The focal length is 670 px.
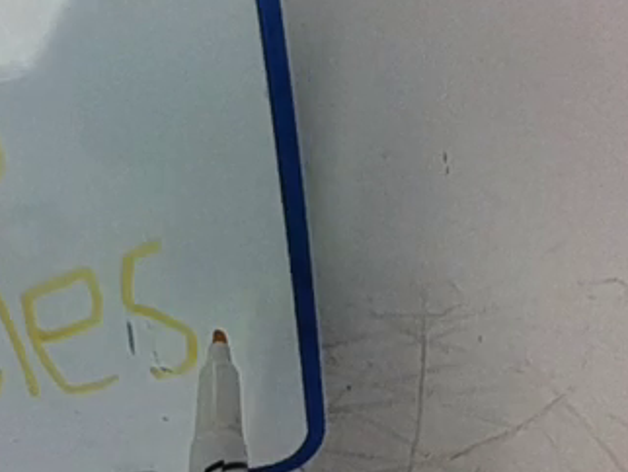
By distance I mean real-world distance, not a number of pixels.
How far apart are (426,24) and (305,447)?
10.05 inches

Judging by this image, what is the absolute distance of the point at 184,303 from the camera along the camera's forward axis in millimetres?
183

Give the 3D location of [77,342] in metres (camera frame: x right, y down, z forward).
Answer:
(-0.067, 0.031, 0.182)

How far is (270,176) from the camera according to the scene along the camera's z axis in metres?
0.170

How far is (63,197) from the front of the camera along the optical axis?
16.1cm

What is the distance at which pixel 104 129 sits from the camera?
6.07 inches

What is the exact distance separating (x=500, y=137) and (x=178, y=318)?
21.3 cm

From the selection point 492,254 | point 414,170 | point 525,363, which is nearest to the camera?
point 525,363

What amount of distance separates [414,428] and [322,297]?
6.7 centimetres

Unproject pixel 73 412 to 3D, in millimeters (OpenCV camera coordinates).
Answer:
(-73, 56, 194)

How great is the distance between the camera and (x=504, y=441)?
257mm

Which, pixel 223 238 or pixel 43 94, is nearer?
pixel 43 94

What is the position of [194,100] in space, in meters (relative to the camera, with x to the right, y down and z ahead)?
(-0.028, -0.032, 0.155)

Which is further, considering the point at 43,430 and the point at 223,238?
the point at 43,430

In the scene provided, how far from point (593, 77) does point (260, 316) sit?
27.2 centimetres

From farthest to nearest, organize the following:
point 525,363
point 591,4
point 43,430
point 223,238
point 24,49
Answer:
point 591,4, point 525,363, point 43,430, point 223,238, point 24,49

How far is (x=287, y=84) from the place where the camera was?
159 mm

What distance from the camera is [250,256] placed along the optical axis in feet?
0.590

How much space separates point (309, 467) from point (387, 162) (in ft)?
0.485

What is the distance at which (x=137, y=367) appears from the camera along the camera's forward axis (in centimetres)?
19.0

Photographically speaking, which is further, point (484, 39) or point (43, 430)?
point (484, 39)

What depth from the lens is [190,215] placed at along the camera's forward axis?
0.170m

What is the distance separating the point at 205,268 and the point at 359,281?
12.2 centimetres
